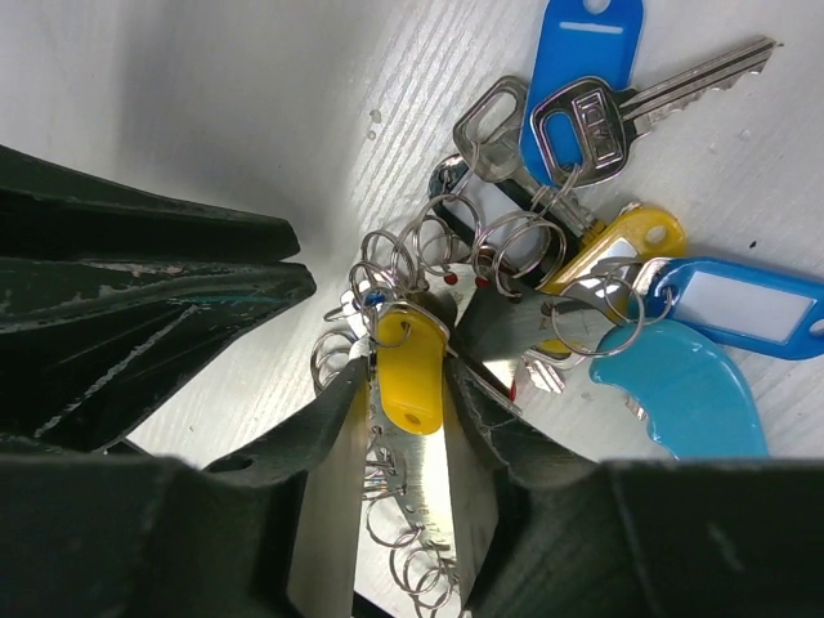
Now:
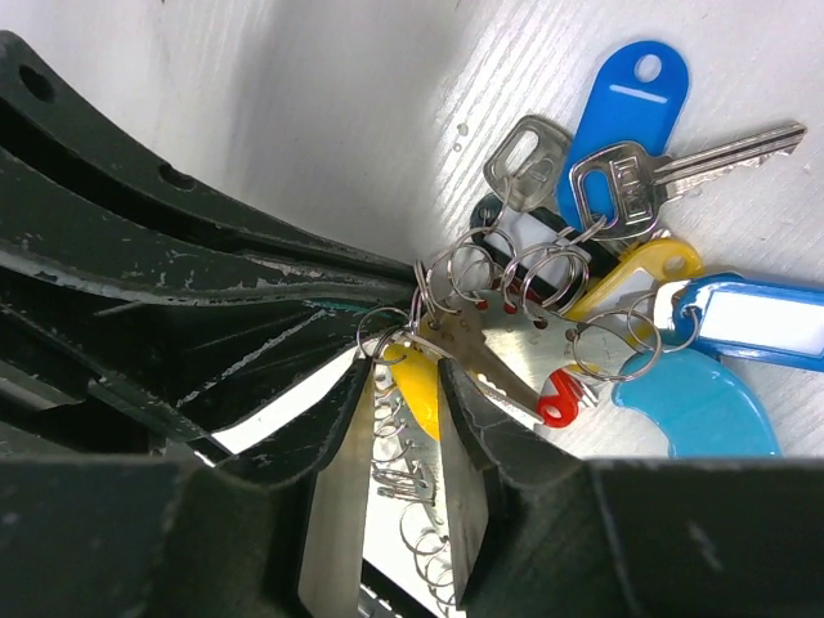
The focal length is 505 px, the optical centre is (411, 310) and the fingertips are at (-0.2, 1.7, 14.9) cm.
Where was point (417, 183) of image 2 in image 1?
[333, 174]
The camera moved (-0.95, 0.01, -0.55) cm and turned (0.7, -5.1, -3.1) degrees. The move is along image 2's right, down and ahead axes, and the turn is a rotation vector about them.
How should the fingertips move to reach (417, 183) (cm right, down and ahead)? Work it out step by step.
Same point in image 1: (333, 174)
Lens distortion: small
With the camera's turn undone = (333, 174) rotated by (-0.7, 5.1, 3.1) degrees = (386, 179)
Parallax in x = 386 - 417 = -31 px
Pixels from centre = 386 - 411 = -25 px
Depth = (focal length · move right - pixels from centre · move ahead) / parallax = (505 · (-0.95) - (-25) · (-0.55)) / (-31) = (-479.75 - 13.75) / (-31) = -493.5 / (-31) = 15.9 cm
Right of the camera = (x - centre x) · depth / focal length = (417 - 411) · 15.9 / 505 = 0.2 cm
Down from the camera = (y - centre y) · depth / focal length = (183 - 310) · 15.9 / 505 = -4.0 cm
From the fingertips = (right, down, depth) - fingertips = (0.2, -4.0, 15.9) - (-0.2, 1.7, 14.9) = (0.4, -5.7, 1.0) cm
Between the fingers? no
